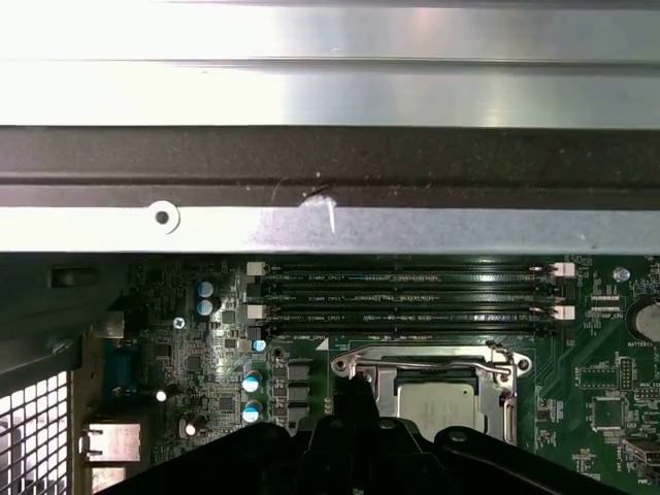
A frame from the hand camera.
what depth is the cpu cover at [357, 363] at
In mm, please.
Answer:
Depth: 206 mm.
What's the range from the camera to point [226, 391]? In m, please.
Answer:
Roughly 0.208 m from the viewpoint.
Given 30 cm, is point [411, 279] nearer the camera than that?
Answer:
Yes
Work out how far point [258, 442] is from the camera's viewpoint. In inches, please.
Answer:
Depth: 3.9 in.
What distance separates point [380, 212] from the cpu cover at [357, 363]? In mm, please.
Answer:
About 159 mm.
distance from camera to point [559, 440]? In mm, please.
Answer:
It's about 209 mm away.
